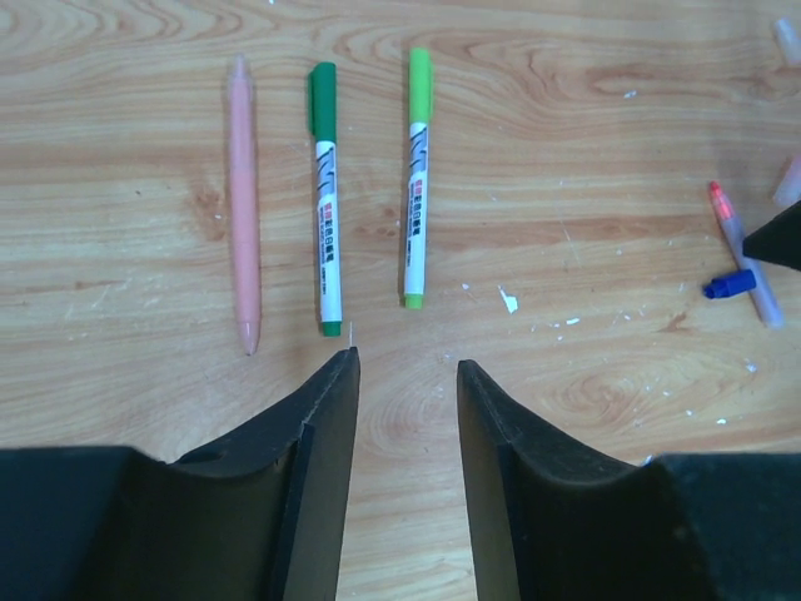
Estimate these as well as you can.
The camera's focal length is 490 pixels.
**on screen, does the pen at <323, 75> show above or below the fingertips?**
Above

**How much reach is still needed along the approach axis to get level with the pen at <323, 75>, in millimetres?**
About 168 millimetres

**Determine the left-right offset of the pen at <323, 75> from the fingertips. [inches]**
1.8 inches left

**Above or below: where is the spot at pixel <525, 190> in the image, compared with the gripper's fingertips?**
Above

